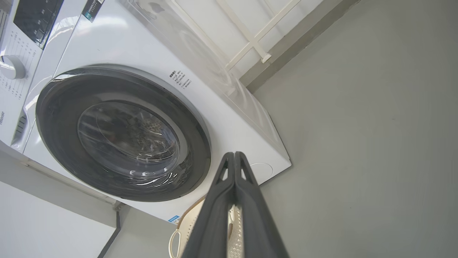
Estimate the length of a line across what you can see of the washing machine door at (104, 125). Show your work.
Physical size ~ 43.2 cm
Opposite edges: (40, 96), (206, 172)
Size in the image = sqrt((206 - 40)**2 + (172 - 96)**2) = 183 px
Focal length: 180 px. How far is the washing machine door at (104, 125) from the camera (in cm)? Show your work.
Depth = focal length * physical size / size in the image = 180 * 43.2 / 183 = 42.5 cm
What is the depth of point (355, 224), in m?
0.37
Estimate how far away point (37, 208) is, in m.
1.30
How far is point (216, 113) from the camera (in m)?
0.45
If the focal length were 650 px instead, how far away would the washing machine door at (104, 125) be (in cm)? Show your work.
Depth = focal length * physical size / size in the image = 650 * 43.2 / 183 = 153.4 cm
